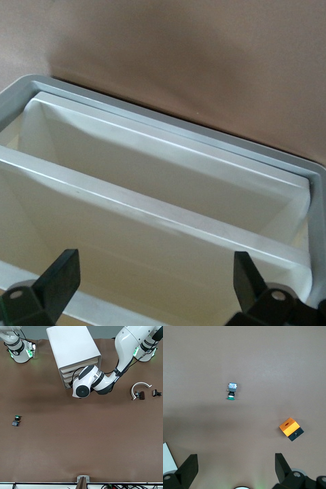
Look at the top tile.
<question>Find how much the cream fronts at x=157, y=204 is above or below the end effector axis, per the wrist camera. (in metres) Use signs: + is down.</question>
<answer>-0.033</answer>
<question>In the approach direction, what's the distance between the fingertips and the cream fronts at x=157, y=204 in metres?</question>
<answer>0.027</answer>
